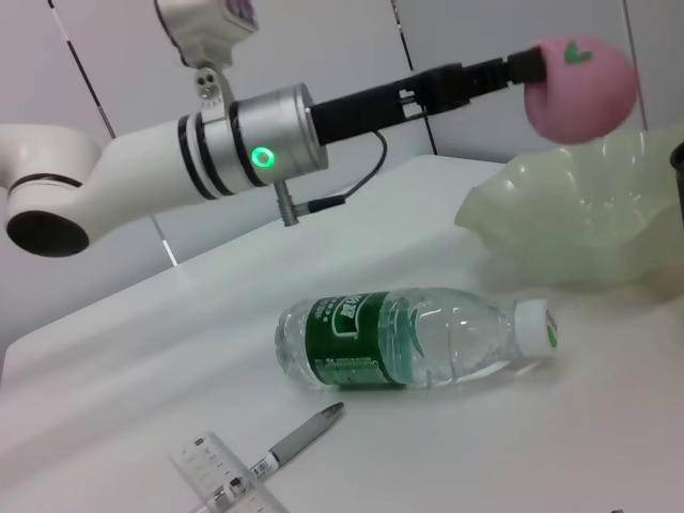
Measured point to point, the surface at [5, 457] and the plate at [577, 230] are 48 centimeters apart.
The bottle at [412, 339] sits 38 centimeters from the camera.
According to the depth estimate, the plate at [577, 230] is 53 centimeters from the camera.
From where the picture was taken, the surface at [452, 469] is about 33 centimeters away.
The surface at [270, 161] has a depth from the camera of 39 centimeters.
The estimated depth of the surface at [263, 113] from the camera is 39 centimeters.
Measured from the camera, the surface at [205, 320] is 62 centimeters away.
